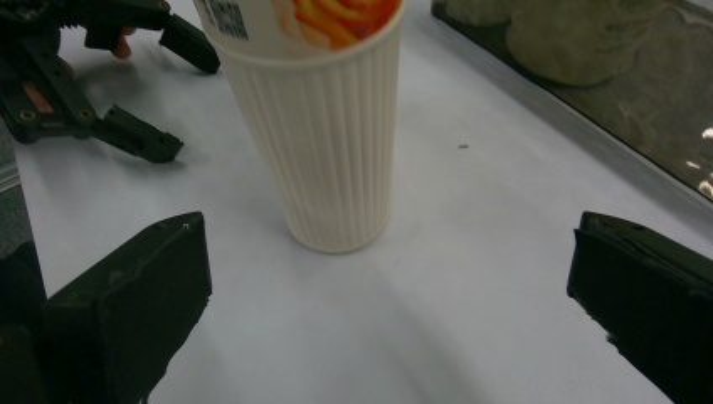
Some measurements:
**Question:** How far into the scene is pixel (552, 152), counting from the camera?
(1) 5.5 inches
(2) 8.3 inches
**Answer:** (2) 8.3 inches

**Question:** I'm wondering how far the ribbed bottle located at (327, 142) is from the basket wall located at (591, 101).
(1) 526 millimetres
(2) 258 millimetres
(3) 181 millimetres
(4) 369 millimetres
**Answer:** (3) 181 millimetres

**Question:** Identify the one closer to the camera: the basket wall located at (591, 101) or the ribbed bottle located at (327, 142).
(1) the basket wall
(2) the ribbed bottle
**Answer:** (2) the ribbed bottle

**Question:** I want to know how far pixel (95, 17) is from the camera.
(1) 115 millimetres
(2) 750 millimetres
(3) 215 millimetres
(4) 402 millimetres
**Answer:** (3) 215 millimetres

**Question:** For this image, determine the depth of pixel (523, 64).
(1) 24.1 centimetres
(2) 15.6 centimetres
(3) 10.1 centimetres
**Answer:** (1) 24.1 centimetres

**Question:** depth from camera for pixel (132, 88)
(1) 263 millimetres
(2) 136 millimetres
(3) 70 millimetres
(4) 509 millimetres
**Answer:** (1) 263 millimetres

